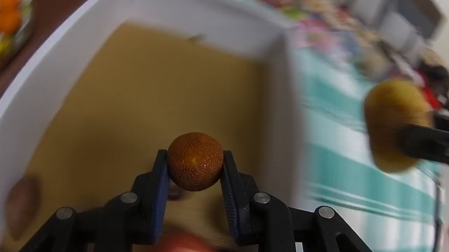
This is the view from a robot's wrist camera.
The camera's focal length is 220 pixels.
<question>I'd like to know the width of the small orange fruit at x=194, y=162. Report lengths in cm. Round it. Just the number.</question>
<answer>3</answer>
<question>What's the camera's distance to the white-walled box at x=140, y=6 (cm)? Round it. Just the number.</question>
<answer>36</answer>
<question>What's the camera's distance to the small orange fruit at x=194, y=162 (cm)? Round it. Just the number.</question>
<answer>11</answer>
